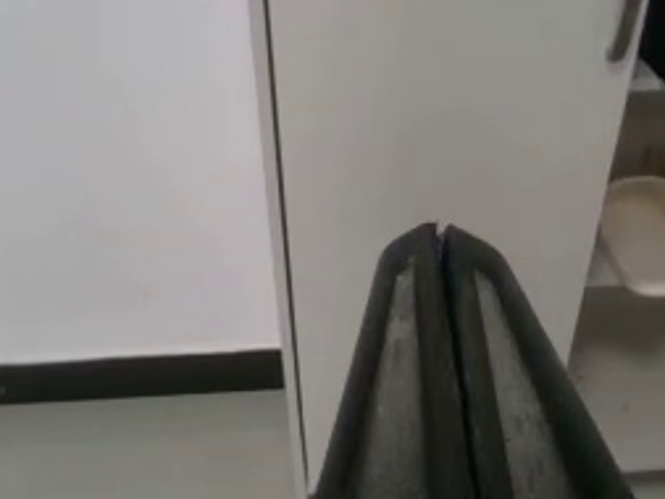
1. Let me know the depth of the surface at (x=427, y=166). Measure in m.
0.696 meters, roughly.
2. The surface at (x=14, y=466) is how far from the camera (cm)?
Around 120.2 centimeters.
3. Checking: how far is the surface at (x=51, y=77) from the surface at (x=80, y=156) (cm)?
I get 10.2 centimeters.
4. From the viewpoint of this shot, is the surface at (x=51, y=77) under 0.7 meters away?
no
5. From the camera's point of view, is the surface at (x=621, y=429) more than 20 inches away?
yes
